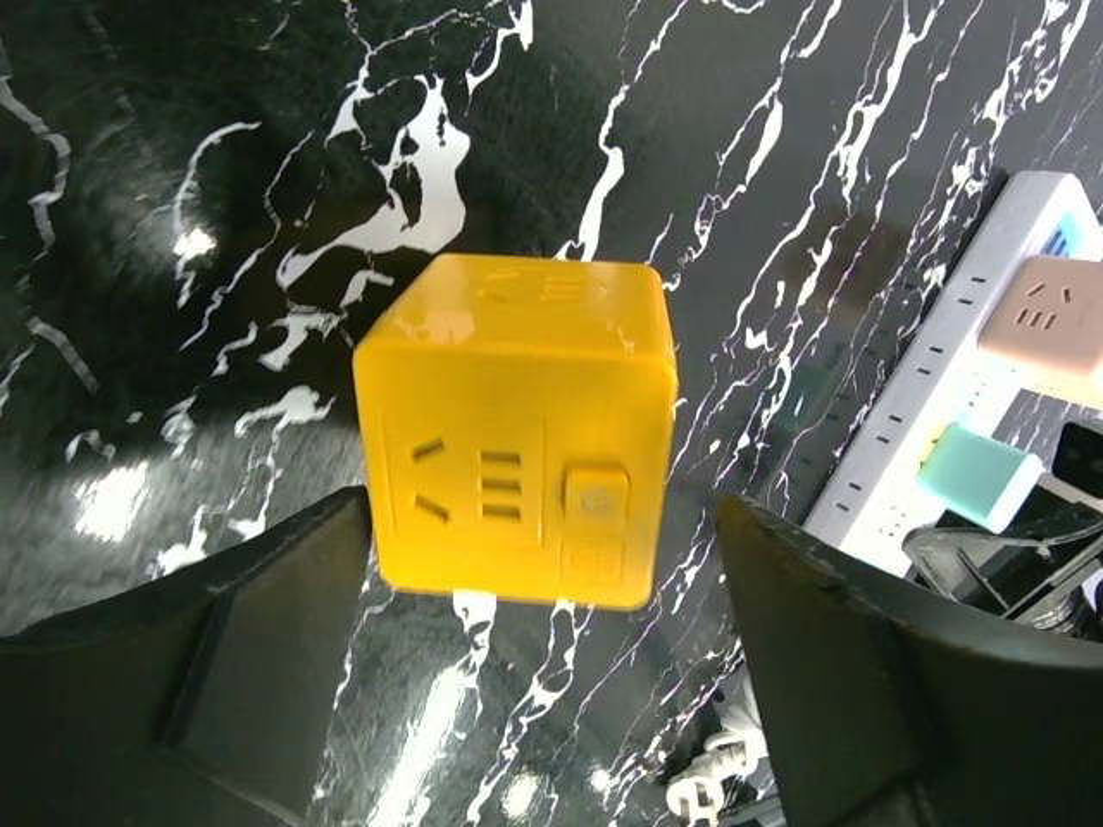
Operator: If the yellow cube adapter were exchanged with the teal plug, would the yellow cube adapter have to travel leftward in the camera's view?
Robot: no
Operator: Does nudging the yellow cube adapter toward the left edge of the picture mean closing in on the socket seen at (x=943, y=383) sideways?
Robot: no
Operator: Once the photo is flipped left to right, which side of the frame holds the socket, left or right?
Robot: left
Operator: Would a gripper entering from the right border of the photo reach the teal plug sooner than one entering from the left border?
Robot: yes
